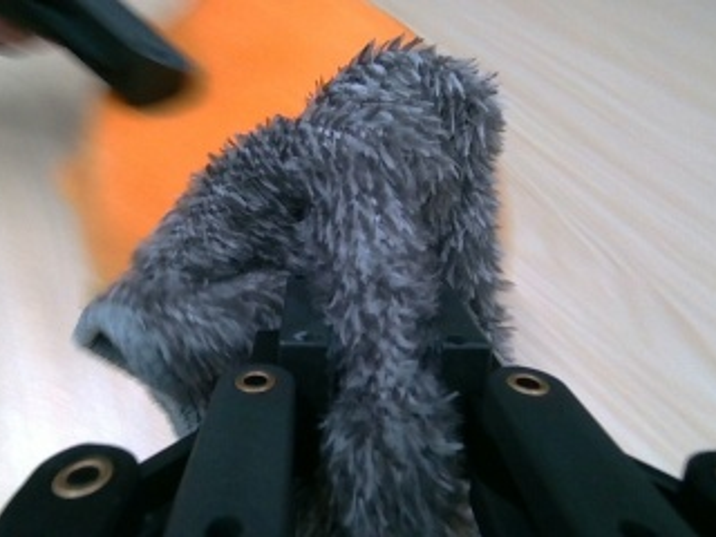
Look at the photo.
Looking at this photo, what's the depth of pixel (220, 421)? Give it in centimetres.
Somewhere near 6.1 cm.
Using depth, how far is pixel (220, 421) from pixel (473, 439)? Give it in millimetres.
Straight line: 38 mm.
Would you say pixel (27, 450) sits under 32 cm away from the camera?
Yes.
